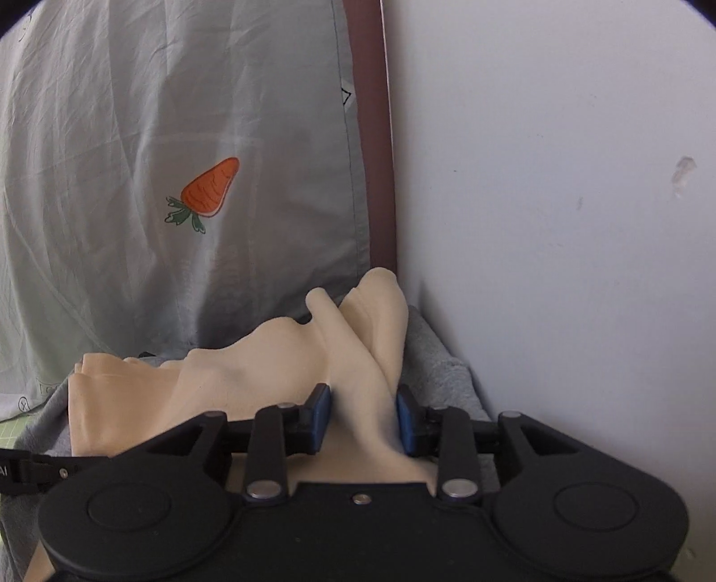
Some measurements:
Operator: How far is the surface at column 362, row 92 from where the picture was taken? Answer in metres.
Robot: 0.183 metres.
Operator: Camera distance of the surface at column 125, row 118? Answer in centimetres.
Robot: 14.2 centimetres.
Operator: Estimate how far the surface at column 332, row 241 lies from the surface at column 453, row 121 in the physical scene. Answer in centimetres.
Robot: 14.9 centimetres.
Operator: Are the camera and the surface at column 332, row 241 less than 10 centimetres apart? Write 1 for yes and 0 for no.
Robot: 0
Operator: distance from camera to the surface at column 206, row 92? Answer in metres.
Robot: 0.148 metres.
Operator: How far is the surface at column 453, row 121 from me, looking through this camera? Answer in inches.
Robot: 4.6 inches.
